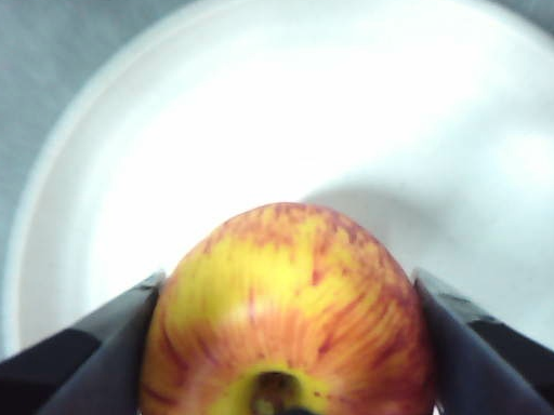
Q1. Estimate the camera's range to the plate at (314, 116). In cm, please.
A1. 16.7 cm

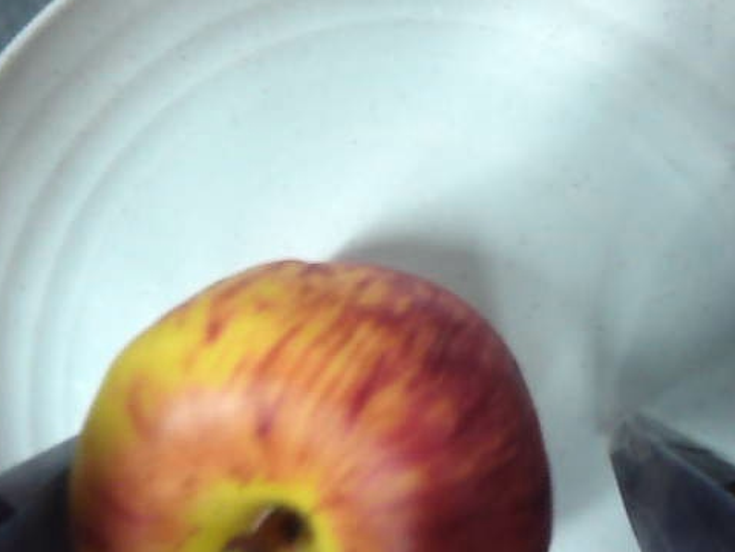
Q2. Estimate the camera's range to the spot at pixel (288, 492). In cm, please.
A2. 8.0 cm

